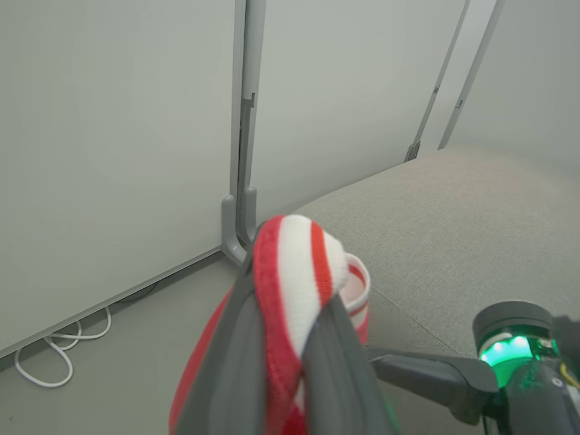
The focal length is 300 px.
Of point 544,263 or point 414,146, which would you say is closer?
point 544,263

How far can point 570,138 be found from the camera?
1034 mm

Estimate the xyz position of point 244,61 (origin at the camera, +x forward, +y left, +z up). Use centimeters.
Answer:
(63.5, 10.0, 34.2)

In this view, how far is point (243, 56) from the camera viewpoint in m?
0.63

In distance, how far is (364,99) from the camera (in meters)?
1.01

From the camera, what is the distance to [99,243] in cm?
59.1

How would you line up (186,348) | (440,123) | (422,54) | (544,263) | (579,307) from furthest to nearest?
1. (440,123)
2. (422,54)
3. (186,348)
4. (544,263)
5. (579,307)

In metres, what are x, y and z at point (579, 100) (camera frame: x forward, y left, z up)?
(0.981, -1.022, 0.413)

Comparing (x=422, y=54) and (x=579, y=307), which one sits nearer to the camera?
(x=579, y=307)

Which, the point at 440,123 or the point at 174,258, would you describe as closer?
the point at 174,258

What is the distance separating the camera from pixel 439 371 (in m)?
0.13

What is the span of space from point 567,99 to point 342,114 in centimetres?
83.1

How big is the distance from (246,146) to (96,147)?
1.110ft

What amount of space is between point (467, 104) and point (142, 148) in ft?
4.46

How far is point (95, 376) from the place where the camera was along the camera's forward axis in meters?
0.60

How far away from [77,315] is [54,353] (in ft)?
0.33

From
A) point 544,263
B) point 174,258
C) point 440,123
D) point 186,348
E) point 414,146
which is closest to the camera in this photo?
point 544,263

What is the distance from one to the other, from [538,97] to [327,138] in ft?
2.77

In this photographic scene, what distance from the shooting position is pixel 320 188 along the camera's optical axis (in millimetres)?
1103

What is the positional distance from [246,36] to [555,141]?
3.928ft

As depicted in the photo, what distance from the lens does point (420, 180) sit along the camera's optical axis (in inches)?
28.00

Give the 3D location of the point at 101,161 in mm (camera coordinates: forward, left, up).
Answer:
(518, 336, 101)

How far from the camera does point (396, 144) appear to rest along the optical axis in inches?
54.31
